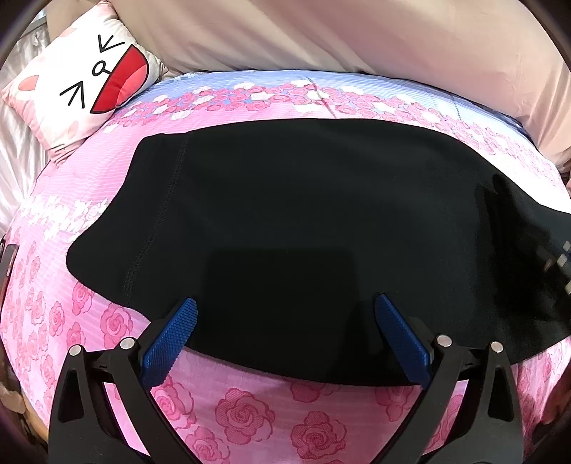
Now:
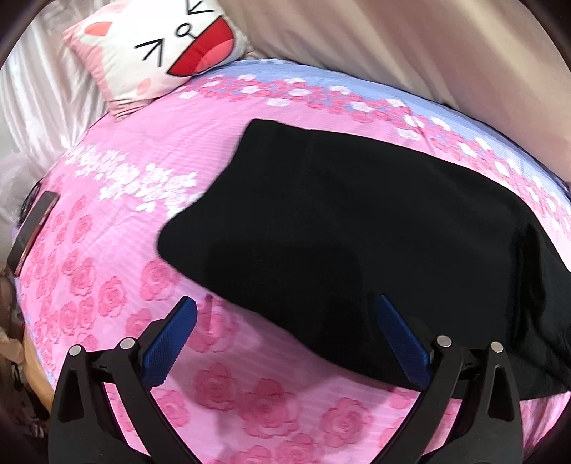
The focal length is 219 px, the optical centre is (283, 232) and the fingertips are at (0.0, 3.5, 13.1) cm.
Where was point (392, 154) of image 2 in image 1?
[273, 129]
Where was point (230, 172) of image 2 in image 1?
[122, 192]
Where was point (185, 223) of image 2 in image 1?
[83, 245]
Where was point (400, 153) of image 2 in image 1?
[282, 125]
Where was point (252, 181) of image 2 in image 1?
[138, 192]
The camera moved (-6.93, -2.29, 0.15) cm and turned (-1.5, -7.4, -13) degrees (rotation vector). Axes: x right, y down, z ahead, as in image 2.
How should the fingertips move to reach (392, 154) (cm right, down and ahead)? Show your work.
In image 1: (273, 129)
Lens distortion: too large to triangulate
Depth ≈ 18.8 cm
Right of the camera ≈ 10.7 cm
Down from the camera ≈ -7.8 cm
Offset = (right, down, depth) - fingertips = (10.7, -7.8, 18.8) - (0.0, 3.5, 13.1) = (10.7, -11.3, 5.7) cm
Is that point where the fingertips would close? no
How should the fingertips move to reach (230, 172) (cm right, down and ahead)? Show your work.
In image 1: (122, 192)
Lens distortion: too large to triangulate
Depth ≈ 18.1 cm
Right of the camera ≈ -4.6 cm
Down from the camera ≈ -5.1 cm
Offset = (right, down, depth) - fingertips = (-4.6, -5.1, 18.1) - (0.0, 3.5, 13.1) = (-4.6, -8.6, 5.0) cm
Is that point where the fingertips would close? no
